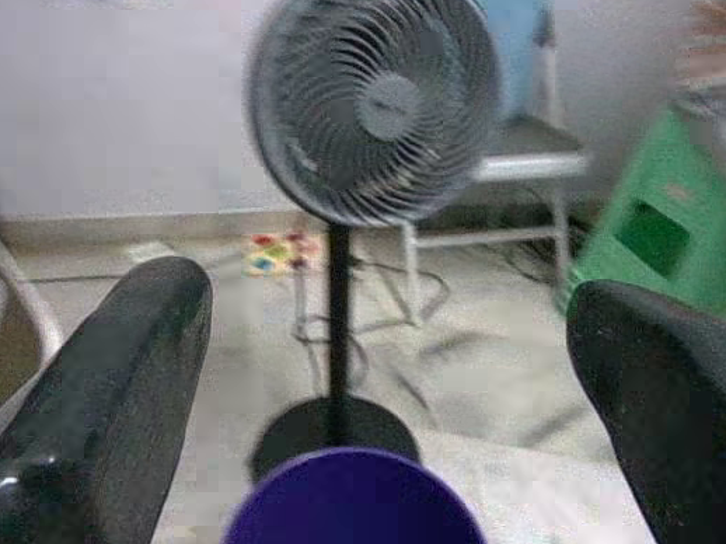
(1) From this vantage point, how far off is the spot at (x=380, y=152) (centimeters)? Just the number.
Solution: 56.7
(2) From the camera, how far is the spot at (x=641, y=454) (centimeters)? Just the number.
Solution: 8.1
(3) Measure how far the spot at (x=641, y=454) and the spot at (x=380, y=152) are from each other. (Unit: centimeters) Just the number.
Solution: 50.8
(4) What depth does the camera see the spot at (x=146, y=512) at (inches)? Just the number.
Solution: 2.9
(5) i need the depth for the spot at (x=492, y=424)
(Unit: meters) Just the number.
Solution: 1.085
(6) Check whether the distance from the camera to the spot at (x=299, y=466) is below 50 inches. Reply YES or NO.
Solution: YES.
